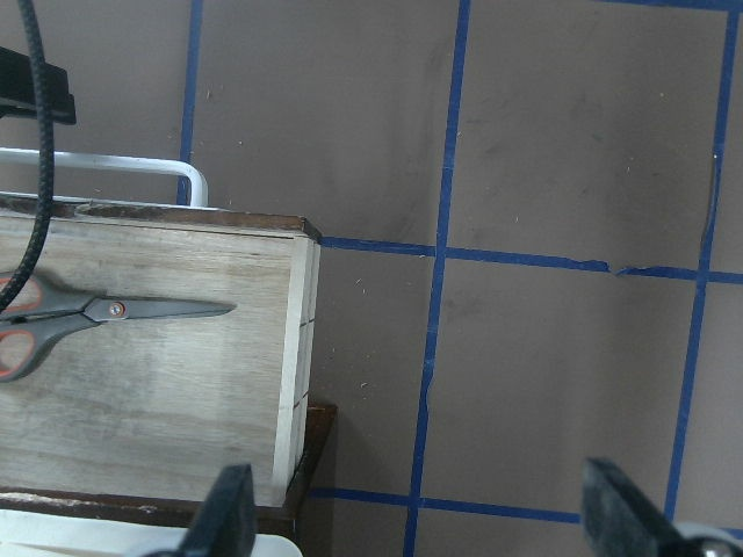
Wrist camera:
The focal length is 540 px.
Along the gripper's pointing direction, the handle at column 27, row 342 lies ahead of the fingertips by 9.0 in.
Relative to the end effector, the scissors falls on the left.
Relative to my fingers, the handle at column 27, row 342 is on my left.
